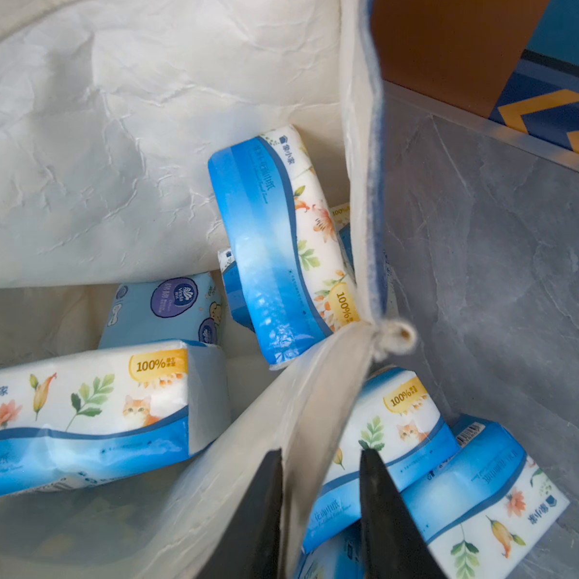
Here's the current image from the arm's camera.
- Which way should a virtual pan shift the view, left or right, so that the blue pack @ (174, 307) drifts toward the edge?
A) left B) right
- B)
- With depth measured from the camera, does `depth(the blue pack @ (174, 307)) > depth(the tissue pack @ (91, 418))` hold?
A) no B) yes
- B)
- If the gripper traveled in a straight line from the camera to each object, which trip would be longer, the blue pack @ (174, 307) or the tissue pack @ (91, 418)?
A) the tissue pack B) the blue pack
- B)
- Measuring x from the photo's centre, increasing to the right, is the blue pack @ (174, 307)'s horizontal error negative or positive?
A) positive B) negative
- B)
